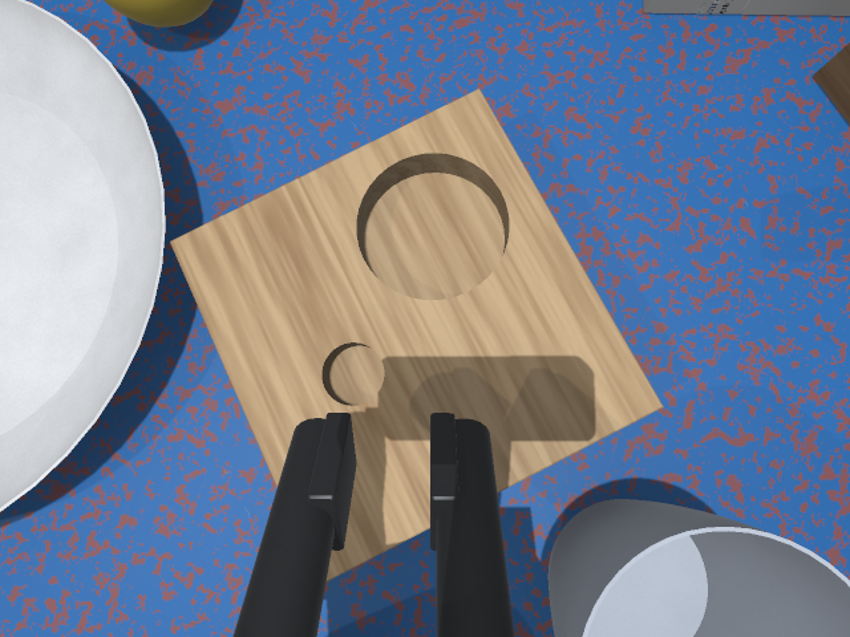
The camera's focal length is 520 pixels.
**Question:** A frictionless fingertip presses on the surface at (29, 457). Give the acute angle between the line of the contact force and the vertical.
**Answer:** 33 deg.

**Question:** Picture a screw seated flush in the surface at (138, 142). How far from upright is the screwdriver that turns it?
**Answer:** 39 deg.

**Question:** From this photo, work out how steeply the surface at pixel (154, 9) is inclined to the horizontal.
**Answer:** 87 deg.

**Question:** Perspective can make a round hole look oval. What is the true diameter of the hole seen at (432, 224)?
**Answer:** 53 millimetres.

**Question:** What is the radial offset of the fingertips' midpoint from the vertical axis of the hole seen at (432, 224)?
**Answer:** 70 millimetres.

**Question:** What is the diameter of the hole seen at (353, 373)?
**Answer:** 21 millimetres.

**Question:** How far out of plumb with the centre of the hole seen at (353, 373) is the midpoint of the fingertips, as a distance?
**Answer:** 25 millimetres.

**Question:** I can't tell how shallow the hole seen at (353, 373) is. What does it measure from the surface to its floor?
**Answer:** 11 millimetres.

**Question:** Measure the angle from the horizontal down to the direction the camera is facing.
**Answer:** 81 deg.

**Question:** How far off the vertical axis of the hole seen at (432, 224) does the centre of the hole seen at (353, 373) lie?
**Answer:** 58 millimetres.

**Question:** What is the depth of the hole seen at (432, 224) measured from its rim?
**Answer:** 16 millimetres.

